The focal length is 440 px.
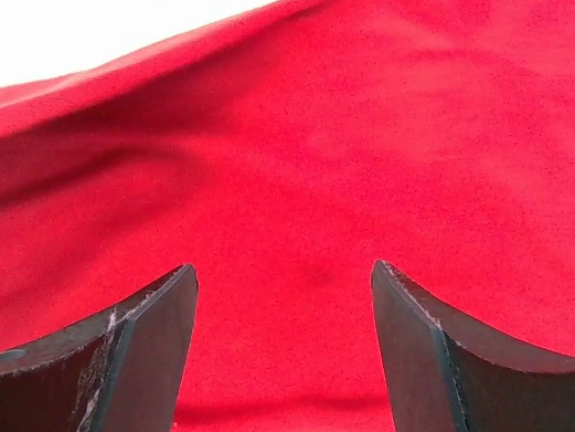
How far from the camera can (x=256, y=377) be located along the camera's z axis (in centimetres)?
23.9

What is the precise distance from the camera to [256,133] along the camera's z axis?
0.728 feet

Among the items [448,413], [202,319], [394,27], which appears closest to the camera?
[448,413]

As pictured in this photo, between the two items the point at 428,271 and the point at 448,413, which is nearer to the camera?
the point at 448,413

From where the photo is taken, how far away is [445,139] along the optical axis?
8.56 inches

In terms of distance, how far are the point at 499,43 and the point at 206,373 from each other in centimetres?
22.9

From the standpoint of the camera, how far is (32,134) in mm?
224

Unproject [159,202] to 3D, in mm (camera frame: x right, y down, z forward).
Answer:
(-67, -7, 229)

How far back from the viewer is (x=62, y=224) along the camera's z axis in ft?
0.76

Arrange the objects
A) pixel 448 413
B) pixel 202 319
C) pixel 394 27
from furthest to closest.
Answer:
pixel 202 319 > pixel 394 27 > pixel 448 413

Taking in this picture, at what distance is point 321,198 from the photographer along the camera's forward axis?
0.23m

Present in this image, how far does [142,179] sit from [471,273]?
0.18 metres

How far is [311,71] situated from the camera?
0.714 feet

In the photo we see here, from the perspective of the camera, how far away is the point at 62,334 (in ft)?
0.29

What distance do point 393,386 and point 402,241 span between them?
4.59 inches

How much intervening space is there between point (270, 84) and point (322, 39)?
1.34 inches

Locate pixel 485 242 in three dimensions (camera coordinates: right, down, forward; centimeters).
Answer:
(10.2, 1.4, 22.2)

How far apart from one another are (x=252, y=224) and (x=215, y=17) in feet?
0.35

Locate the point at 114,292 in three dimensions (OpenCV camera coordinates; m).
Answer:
(-0.093, 0.041, 0.236)

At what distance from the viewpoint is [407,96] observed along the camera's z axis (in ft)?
0.71

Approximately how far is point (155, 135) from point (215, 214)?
5.1 centimetres

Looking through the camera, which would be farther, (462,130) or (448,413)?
(462,130)
